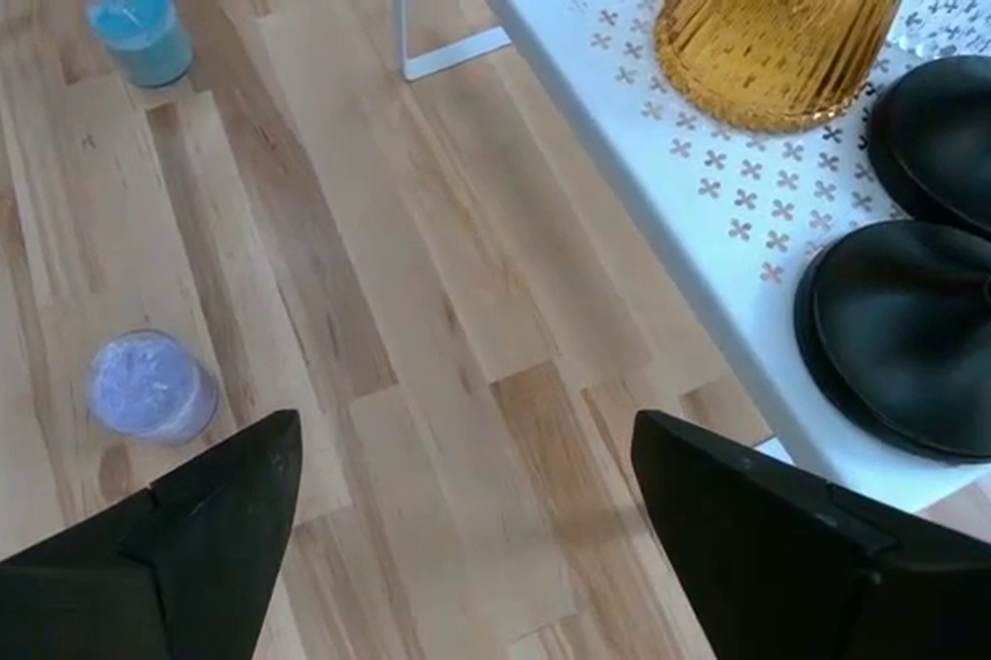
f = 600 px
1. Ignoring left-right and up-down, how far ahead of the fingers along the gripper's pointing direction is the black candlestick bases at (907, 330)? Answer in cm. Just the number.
5.0
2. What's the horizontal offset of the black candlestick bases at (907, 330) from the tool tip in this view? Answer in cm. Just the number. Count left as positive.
-11.7
